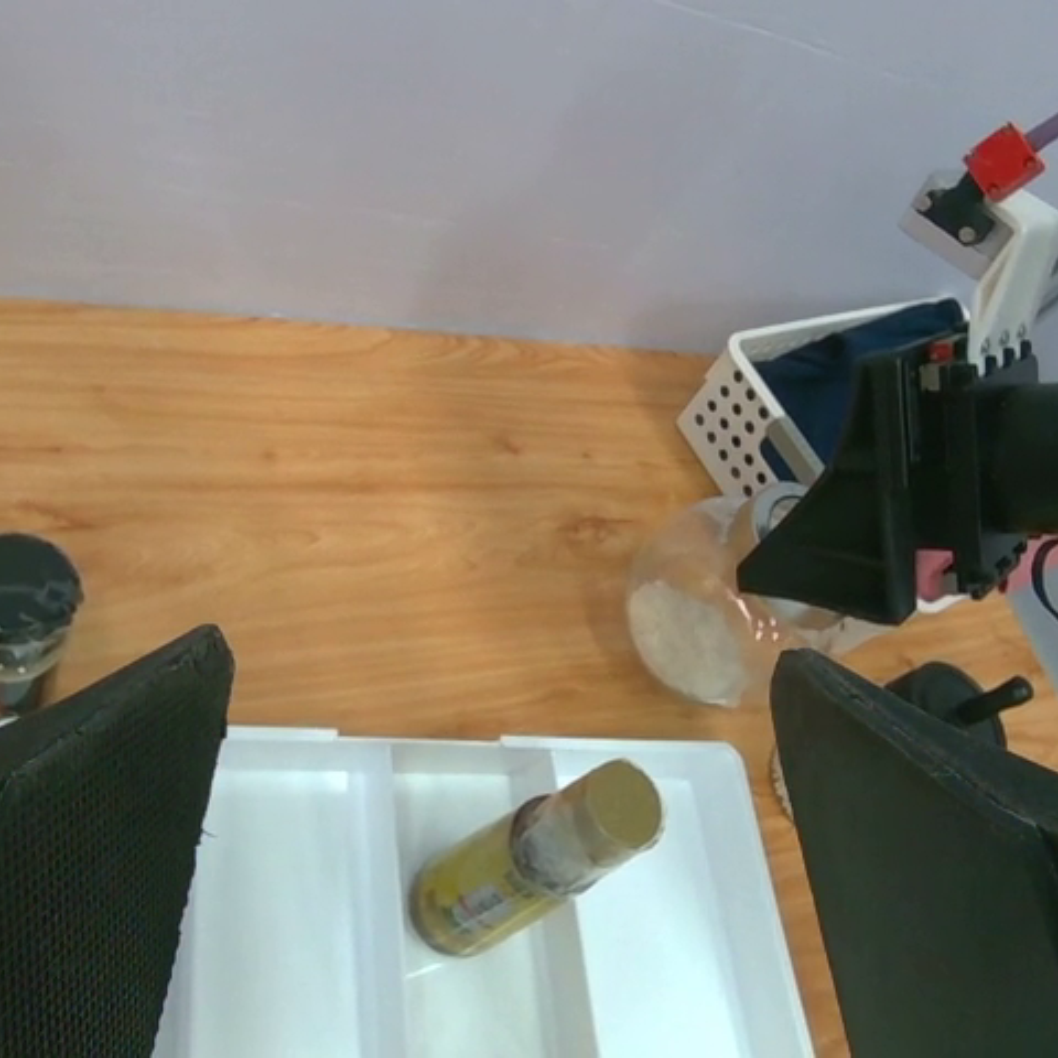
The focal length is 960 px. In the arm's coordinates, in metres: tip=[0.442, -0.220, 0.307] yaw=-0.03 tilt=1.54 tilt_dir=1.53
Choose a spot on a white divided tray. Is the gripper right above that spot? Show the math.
White divided tray: at (646, 975)
Going straight down, the gripper lands at: (206, 1013)
Error right in the picture ~ 0.195 m
Error up in the picture ~ 0.036 m
Picture right, in the arm's axes = (cos(yaw), sin(yaw)) = (cos(-0.03), sin(-0.03)) = (1.000, -0.030)
Picture up, in the arm's axes = (-sin(yaw), cos(yaw)) = (0.030, 1.000)
Move = error right * picture right + error up * picture up = 0.195 * (1.000, -0.030) + 0.036 * (0.030, 1.000) = (0.196, 0.030) m
Target = tip + move = (0.442, -0.220) + (0.196, 0.030) = (0.638, -0.190) m
Length of the move = sqrt(0.196**2 + 0.030**2) = 0.198 m
Lined up (within 0.02 m)? 0.198 >= 0.02, so no
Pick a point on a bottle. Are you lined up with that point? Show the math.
Bottle: at (536, 858)
Going straight down, the gripper lands at: (206, 1013)
Error right in the picture ~ 0.086 m
Error up in the picture ~ 0.037 m
Picture right, in the arm's axes = (cos(yaw), sin(yaw)) = (cos(-0.03), sin(-0.03)) = (1.000, -0.030)
Picture up, in the arm's axes = (-sin(yaw), cos(yaw)) = (0.030, 1.000)
Move = error right * picture right + error up * picture up = 0.086 * (1.000, -0.030) + 0.037 * (0.030, 1.000) = (0.087, 0.034) m
Target = tip + move = (0.442, -0.220) + (0.087, 0.034) = (0.529, -0.186) m
Length of the move = sqrt(0.087**2 + 0.034**2) = 0.093 m
Lined up (within 0.02 m)? 0.093 >= 0.02, so no
